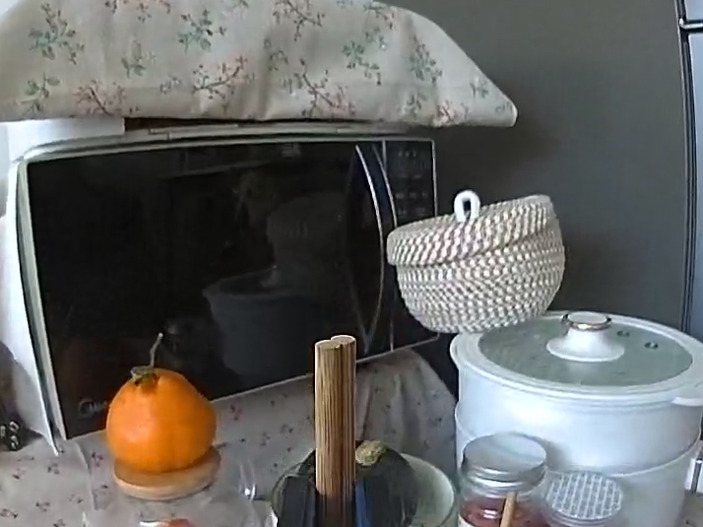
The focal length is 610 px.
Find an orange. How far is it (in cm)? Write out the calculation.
Position in the image: (159, 421)
Endpoints: (139, 368), (177, 471)
Apparent size = √((177 - 139)² + (471 - 368)²) = 110 px
True size ≈ 7.9 cm
Depth = focal length · true size / apparent size = 610 · 7.9 / 110 = 43.8 cm
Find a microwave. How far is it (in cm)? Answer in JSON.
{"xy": [219, 278], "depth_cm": 55.6}
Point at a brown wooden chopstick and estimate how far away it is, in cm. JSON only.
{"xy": [332, 465], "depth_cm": 11.7}
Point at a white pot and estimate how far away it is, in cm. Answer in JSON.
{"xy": [588, 406], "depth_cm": 39.3}
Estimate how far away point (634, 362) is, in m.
0.453
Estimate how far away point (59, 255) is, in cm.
45.4
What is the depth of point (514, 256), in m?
0.500
